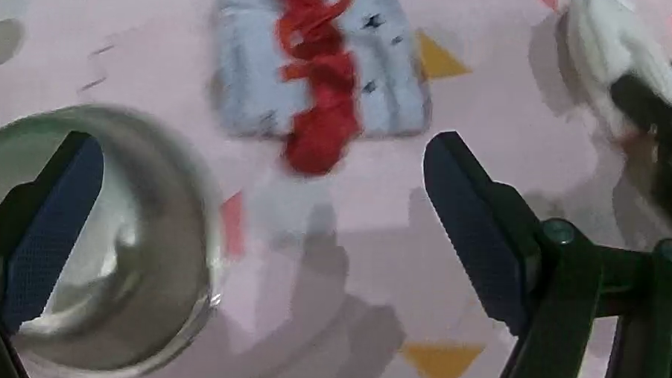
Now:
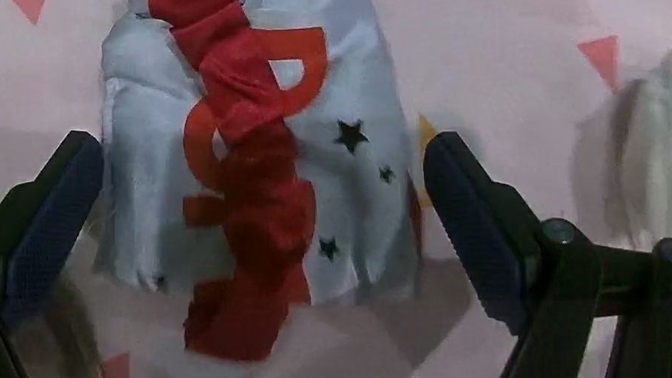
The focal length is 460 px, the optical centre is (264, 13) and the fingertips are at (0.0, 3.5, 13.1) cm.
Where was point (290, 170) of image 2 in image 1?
[340, 47]
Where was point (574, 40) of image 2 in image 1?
out of view
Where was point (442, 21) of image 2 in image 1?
out of view
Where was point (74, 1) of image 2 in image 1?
out of view
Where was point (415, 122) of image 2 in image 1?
[414, 29]
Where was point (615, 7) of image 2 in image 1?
out of view
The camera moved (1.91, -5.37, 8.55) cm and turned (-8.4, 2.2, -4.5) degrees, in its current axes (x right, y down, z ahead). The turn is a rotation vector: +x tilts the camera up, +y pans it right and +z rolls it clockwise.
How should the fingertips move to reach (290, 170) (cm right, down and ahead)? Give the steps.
Match in image 1: (340, 47)
Lens distortion: small
With the camera's turn undone = (340, 47) rotated by (8.4, -2.2, 4.5) degrees = (322, -15)
Parallax in y = -15 - 170 = -185 px
Pixels from centre = -15 - 13 = -28 px
Depth = (focal length * move down - pixels from centre * move ahead) / parallax = (460 * (-5.37) - (-28) * 8.55) / (-185) = (-2470.2 - (-239.4)) / (-185) = -2230.8 / (-185) = 12.1 cm
Right of the camera ≈ 0.7 cm
Down from the camera ≈ 4.3 cm
Offset = (right, down, depth) - fingertips = (0.7, 4.3, 12.1) - (0.0, 3.5, 13.1) = (0.7, 0.8, -1.0) cm
Between the fingers? yes
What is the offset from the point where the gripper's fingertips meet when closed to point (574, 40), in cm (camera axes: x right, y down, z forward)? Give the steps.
Match in image 1: out of view, so can't triangulate
Depth ≈ 15.5 cm
Right of the camera ≈ 12.5 cm
Down from the camera ≈ 1.1 cm
Offset = (right, down, depth) - fingertips = (12.5, 1.1, 15.5) - (0.0, 3.5, 13.1) = (12.5, -2.4, 2.4) cm
Between the fingers? no
